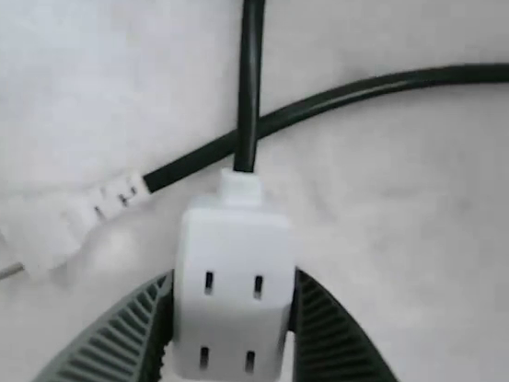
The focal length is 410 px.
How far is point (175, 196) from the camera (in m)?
0.12
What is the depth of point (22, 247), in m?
0.12
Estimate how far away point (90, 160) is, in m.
0.12
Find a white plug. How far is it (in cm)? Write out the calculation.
Location: (234, 287)
Edge pixels: (224, 380), (244, 173)
Span in pixels = sqrt((244 - 224)^2 + (380 - 173)^2) = 208 px
Actual span: about 5.4 cm
Depth = focal length * actual span / span in pixels = 410 * 5.4 / 208 = 10.6 cm
